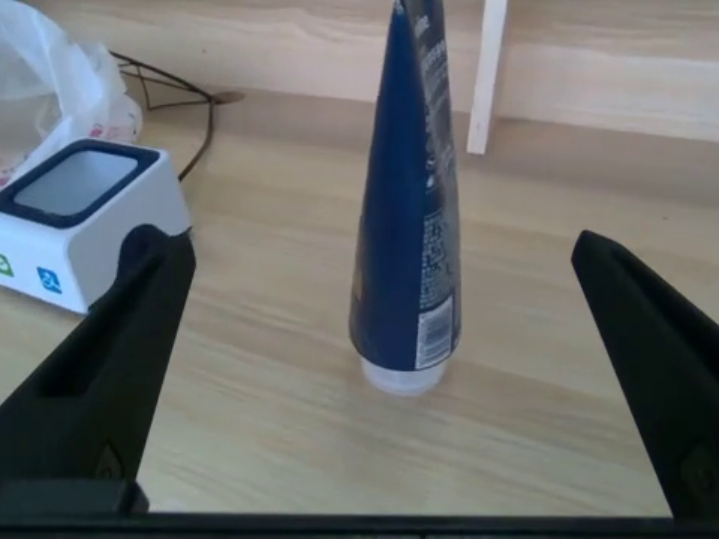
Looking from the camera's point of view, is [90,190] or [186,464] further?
[90,190]

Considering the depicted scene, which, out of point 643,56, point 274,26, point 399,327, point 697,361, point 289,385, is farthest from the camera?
point 274,26

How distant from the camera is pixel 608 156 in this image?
1.566 feet

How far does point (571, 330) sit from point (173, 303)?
10.38 inches

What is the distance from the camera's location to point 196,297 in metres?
0.34

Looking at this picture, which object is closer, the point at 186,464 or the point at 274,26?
the point at 186,464

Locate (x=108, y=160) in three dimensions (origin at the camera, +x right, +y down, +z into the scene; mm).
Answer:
(-185, -80, 362)

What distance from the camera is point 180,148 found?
539mm

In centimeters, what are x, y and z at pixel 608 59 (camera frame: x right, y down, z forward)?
(23.4, -19.8, 46.7)

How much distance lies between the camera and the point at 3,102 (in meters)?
0.58

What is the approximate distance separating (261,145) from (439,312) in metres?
0.39

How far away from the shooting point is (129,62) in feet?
2.16

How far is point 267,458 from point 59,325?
180mm

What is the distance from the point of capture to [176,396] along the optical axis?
10.94 inches

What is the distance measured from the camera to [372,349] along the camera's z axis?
243mm

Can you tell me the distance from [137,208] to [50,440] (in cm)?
30.6

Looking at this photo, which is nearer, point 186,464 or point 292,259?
point 186,464

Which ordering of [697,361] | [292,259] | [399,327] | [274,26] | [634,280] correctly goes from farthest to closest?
[274,26], [292,259], [399,327], [634,280], [697,361]

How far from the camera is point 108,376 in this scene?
0.256 feet

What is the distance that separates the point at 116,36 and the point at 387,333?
2.275 ft

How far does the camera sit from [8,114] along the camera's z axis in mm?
584

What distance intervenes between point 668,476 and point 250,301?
0.920 ft

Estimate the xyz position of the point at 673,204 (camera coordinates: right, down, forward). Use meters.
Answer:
(0.257, -0.054, 0.410)
